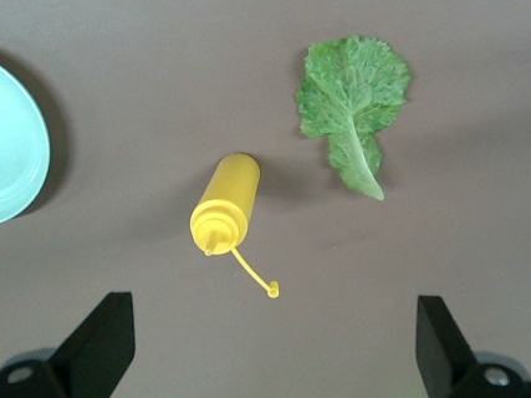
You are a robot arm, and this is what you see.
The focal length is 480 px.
Operator: If a detector's box for the lettuce leaf landed squarely on the yellow squeeze bottle at <225, 202>, is the box displaced to the right or left of where it belongs?
Robot: left
Operator: If tape were laid horizontally from the left edge of the picture, which would it reach using less tape, the lettuce leaf or the yellow squeeze bottle at <225, 202>?
Robot: the yellow squeeze bottle
Operator: Moving your eyes upward from the bottom of the picture, which do you hit first: the yellow squeeze bottle at <225, 202> or the lettuce leaf?
Robot: the yellow squeeze bottle
